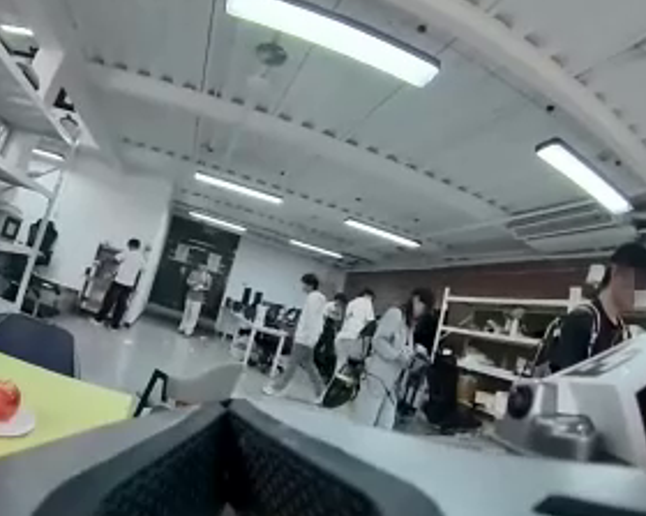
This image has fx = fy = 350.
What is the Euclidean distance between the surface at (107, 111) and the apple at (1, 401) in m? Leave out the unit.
4.25
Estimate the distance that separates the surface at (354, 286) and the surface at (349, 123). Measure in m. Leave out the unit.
3.05
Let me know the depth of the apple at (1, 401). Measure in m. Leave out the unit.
0.43
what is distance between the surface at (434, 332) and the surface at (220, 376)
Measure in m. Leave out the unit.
3.88
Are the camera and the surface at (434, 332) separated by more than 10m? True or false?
False
